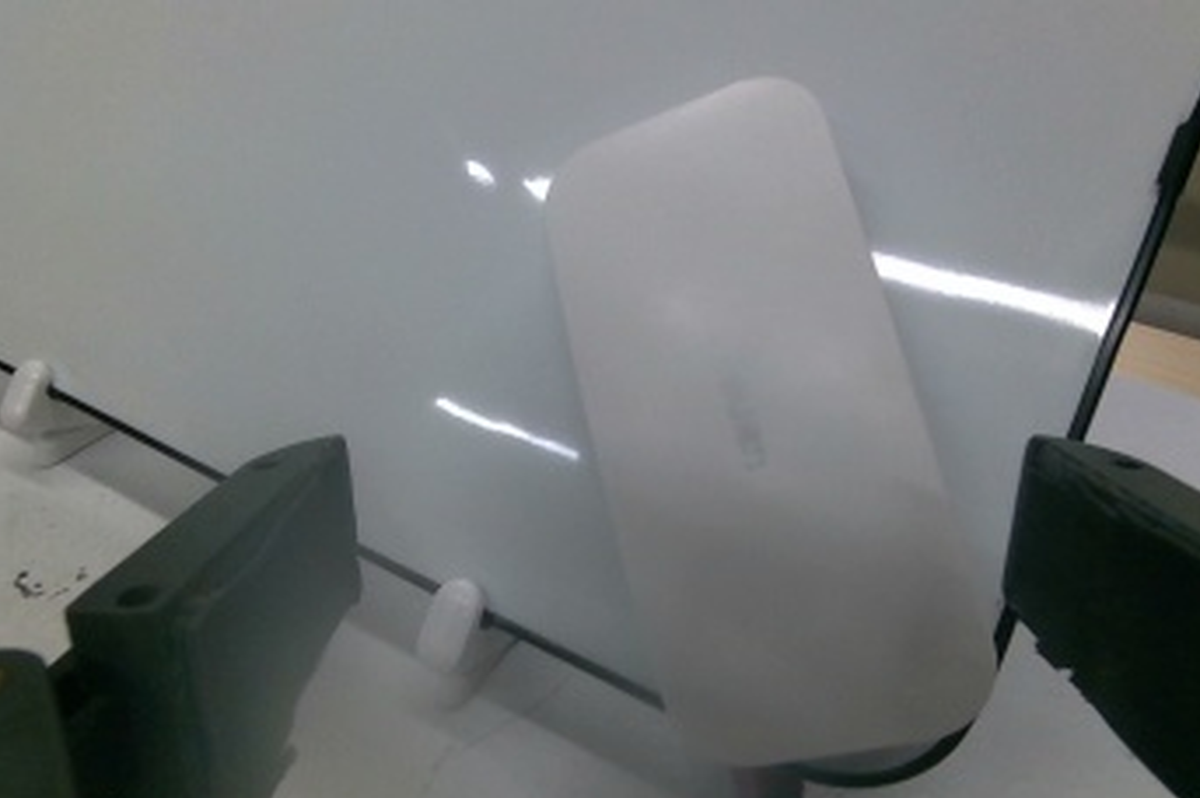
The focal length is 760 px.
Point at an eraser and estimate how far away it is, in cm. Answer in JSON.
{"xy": [767, 421], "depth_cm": 16.2}
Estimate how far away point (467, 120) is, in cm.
19.6
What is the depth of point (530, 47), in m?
0.192
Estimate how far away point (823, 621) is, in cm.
15.6
